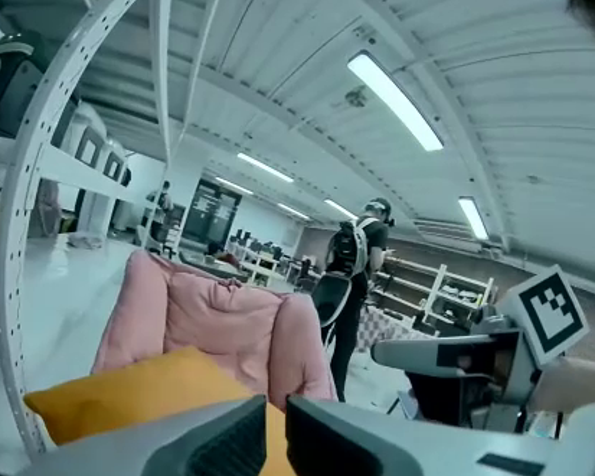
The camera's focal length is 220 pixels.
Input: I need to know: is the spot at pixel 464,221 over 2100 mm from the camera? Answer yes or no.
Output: yes
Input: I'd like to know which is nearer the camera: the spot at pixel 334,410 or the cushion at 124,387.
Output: The spot at pixel 334,410 is the nearer one.
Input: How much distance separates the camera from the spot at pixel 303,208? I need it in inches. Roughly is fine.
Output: The depth is 190 in.
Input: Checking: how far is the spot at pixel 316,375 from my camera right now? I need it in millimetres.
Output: Roughly 559 mm from the viewpoint.
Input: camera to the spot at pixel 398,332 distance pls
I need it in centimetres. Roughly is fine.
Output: Somewhere near 173 cm.
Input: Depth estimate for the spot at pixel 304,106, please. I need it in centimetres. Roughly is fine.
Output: 279 cm, roughly.
